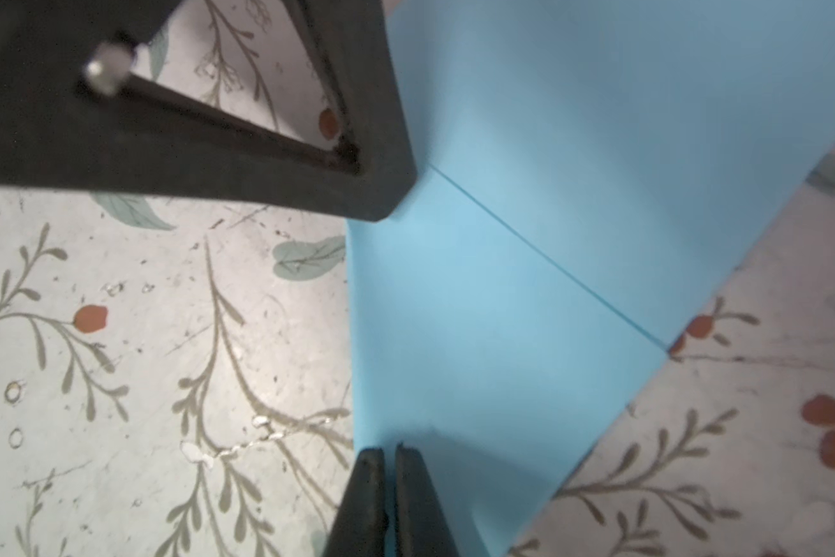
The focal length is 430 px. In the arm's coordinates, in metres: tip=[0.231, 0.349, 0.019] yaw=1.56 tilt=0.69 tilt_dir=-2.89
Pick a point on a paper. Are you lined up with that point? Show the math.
Paper: at (659, 21)
Where the gripper would land if it went straight down: (391, 467)
Error right in the picture ≈ 0.067 m
Error up in the picture ≈ 0.096 m
Picture right, in the arm's axes = (cos(yaw), sin(yaw)) = (cos(1.56), sin(1.56)) = (0.011, 1.000)
Picture up, in the arm's axes = (-sin(yaw), cos(yaw)) = (-1.000, 0.011)
Move = error right × picture right + error up × picture up = 0.067 × (0.011, 1.000) + 0.096 × (-1.000, 0.011) = (-0.095, 0.068) m
Target = tip + move = (0.231, 0.349) + (-0.095, 0.068) = (0.136, 0.417) m
Distance to move = √((-0.095)² + 0.068²) = 0.117 m
Lined up (within 0.02 m)? 0.117 ≥ 0.02, so no
